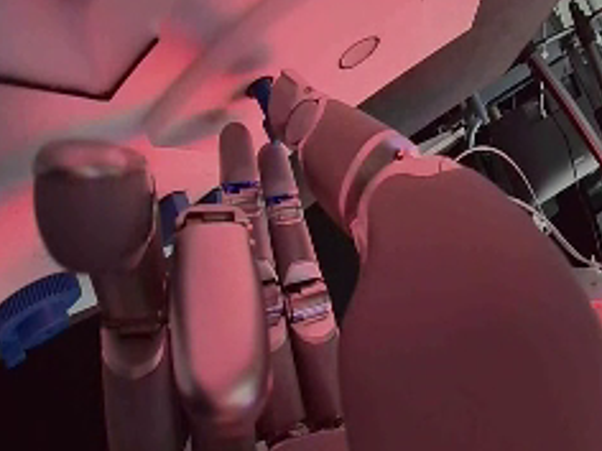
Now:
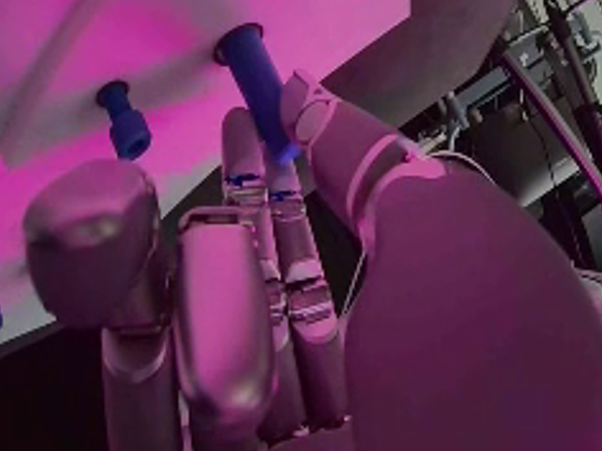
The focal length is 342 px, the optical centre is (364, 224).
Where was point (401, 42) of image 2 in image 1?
[455, 48]
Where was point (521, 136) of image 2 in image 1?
[542, 133]
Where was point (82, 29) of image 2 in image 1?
[261, 28]
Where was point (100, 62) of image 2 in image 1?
[261, 57]
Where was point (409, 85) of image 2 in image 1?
[450, 84]
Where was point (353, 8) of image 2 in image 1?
[435, 23]
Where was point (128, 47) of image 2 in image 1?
[286, 47]
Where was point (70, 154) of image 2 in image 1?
[201, 135]
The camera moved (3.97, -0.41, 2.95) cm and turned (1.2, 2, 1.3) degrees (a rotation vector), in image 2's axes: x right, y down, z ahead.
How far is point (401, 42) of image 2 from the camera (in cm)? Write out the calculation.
Same point in image 1: (455, 48)
Lens distortion: too large to triangulate
Depth by eye ≈ 26.3 cm
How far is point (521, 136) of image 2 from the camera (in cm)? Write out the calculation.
Same point in image 1: (542, 133)
Lens distortion: too large to triangulate
Depth by eye ≈ 138.9 cm
